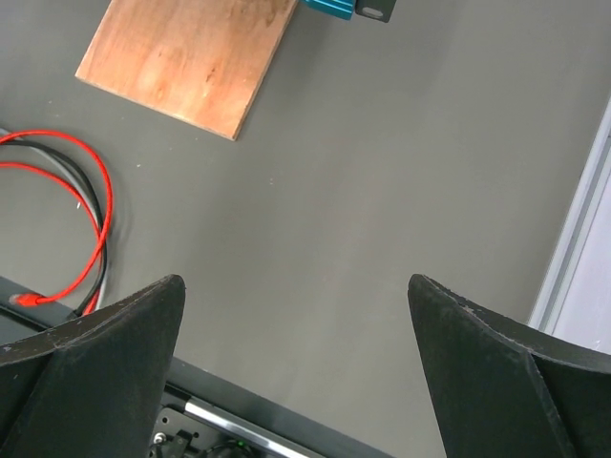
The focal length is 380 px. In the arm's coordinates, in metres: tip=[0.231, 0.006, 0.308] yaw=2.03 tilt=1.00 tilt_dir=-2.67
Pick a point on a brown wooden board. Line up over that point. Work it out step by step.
Brown wooden board: pixel (189, 59)
Going straight down, the gripper lands at: (304, 282)
Gap right in the image ≈ -0.146 m
Gap up in the image ≈ 0.278 m
Image right, in the arm's axes = (cos(yaw), sin(yaw)) = (cos(2.03), sin(2.03)) = (-0.443, 0.896)
Image up, in the arm's axes = (-sin(yaw), cos(yaw)) = (-0.896, -0.443)
Move = gap right · image right + gap up · image up = -0.146 · (-0.443, 0.896) + 0.278 · (-0.896, -0.443) = (-0.184, -0.254) m
New position = tip + move = (0.231, 0.006) + (-0.184, -0.254) = (0.047, -0.248) m
Distance to move = √((-0.184)² + (-0.254)²) = 0.314 m
Lined up before moving (within 0.02 m)? 0.314 ≥ 0.02, so no
